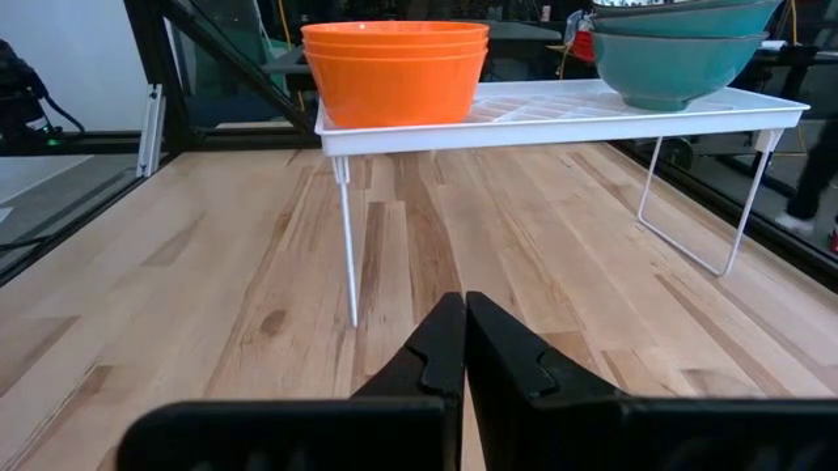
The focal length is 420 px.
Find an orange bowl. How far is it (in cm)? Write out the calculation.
Pixel: (380, 92)
Edges: (319, 89), (474, 88)
Apparent span = √((474 - 319)² + (89 - 88)²) = 155 px
Physical span ≈ 10.2 cm
Distance = focal length × physical span / apparent span = 420 × 10.2 / 155 = 27.6 cm
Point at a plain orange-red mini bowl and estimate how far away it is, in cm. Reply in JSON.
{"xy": [466, 47], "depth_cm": 26.0}
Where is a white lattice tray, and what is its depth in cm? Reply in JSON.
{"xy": [533, 105], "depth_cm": 35.1}
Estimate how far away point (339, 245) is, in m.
0.440
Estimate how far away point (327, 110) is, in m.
0.280
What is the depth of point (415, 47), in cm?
24.7
